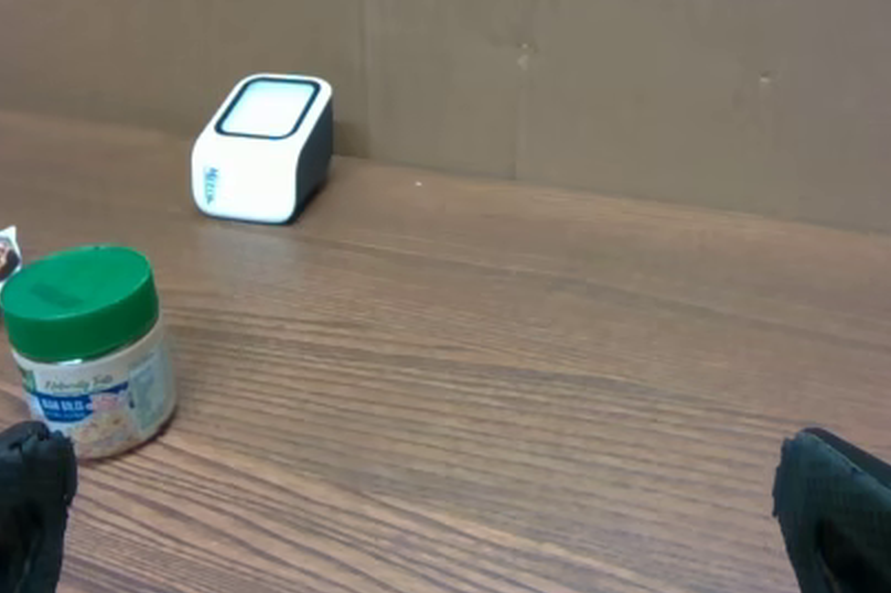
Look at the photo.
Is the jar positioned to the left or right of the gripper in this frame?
Left

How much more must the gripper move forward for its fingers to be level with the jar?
About 184 millimetres

